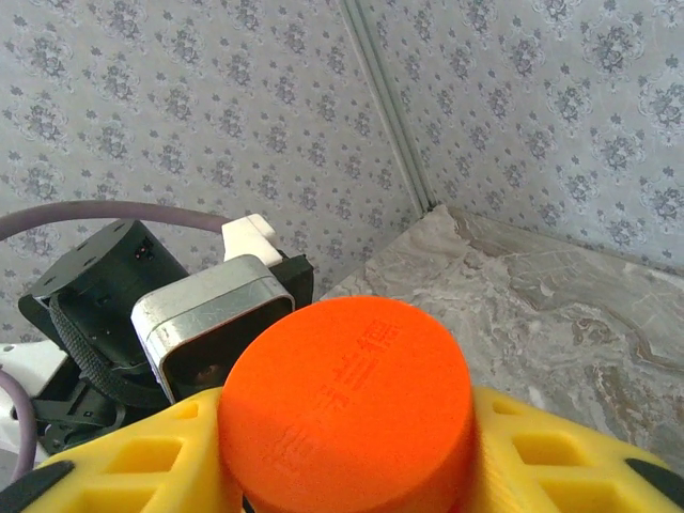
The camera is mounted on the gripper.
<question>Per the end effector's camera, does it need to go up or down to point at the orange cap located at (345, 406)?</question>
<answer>up</answer>
